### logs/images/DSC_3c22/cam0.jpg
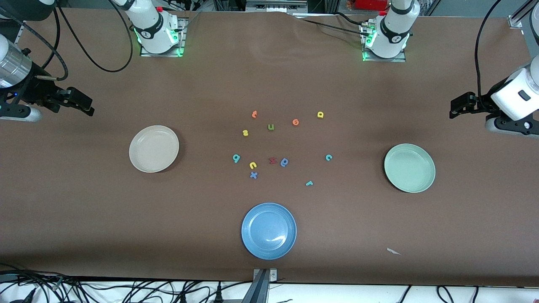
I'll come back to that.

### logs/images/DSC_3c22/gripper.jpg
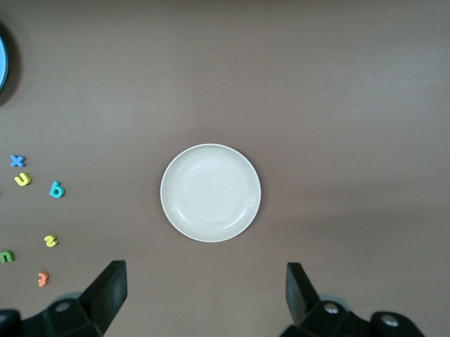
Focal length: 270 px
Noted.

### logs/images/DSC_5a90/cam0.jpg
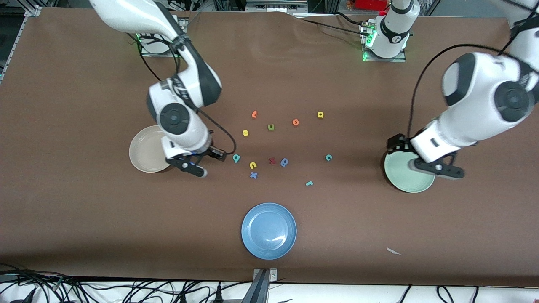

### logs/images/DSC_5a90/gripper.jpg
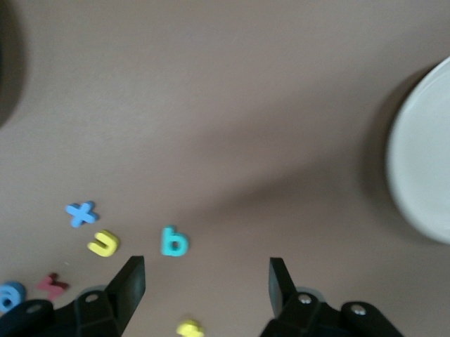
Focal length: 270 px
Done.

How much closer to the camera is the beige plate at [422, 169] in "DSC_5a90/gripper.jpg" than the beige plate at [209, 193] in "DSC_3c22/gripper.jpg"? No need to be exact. 28 cm.
